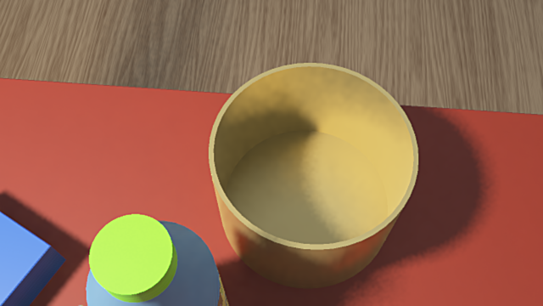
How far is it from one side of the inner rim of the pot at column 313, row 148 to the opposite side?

around 10.3 cm

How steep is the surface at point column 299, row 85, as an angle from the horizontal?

around 90°

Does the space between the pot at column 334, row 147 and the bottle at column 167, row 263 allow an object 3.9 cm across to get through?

no

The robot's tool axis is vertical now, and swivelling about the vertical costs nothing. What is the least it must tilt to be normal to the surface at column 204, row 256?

around 61°

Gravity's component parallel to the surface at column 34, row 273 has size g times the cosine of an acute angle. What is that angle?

around 1°

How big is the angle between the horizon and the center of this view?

around 63°

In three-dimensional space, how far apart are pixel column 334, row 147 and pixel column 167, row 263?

around 19.2 cm

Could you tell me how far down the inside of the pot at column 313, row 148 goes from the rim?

around 7.2 cm

